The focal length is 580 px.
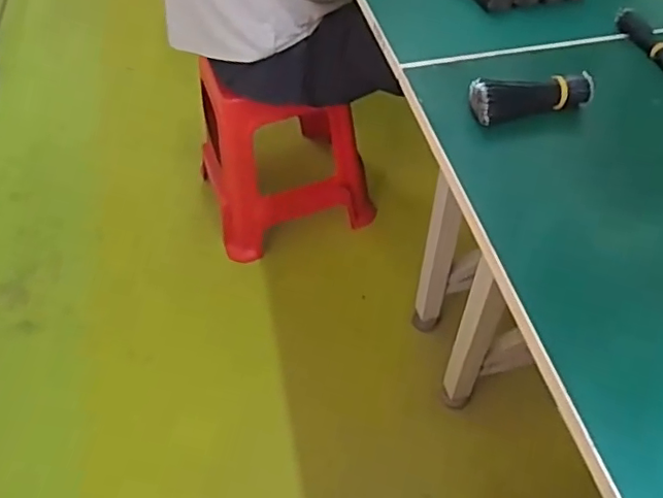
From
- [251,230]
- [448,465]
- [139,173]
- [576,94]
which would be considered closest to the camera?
[576,94]

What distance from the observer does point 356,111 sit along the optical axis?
1.40 meters

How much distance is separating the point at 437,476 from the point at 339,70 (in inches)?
31.32

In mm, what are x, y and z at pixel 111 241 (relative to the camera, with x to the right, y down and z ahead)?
(-514, -22, 1359)

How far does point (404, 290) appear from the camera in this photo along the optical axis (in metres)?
1.35

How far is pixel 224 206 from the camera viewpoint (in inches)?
53.57

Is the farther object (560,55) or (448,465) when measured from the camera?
(448,465)

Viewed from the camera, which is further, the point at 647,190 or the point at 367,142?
the point at 367,142

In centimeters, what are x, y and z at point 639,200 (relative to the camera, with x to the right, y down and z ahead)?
(33.6, -5.6, 64.2)

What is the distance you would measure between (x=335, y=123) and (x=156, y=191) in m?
0.54

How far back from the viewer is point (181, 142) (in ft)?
5.53

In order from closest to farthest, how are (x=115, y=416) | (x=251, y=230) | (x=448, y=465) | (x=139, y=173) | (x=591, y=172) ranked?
(x=591, y=172)
(x=115, y=416)
(x=448, y=465)
(x=251, y=230)
(x=139, y=173)

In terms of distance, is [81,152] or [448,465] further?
[81,152]

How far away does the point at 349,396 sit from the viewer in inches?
51.02

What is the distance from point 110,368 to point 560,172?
0.89m

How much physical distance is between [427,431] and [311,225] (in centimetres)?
54.2

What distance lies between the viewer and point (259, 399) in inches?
47.74

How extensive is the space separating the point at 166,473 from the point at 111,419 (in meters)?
0.13

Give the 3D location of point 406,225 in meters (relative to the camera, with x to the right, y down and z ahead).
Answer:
(0.182, -0.063, 1.428)

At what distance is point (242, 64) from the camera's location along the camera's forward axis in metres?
1.03

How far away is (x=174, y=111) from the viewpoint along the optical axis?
69.64 inches

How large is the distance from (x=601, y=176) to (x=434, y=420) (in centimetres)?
70.5

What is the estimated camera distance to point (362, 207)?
145.0 cm
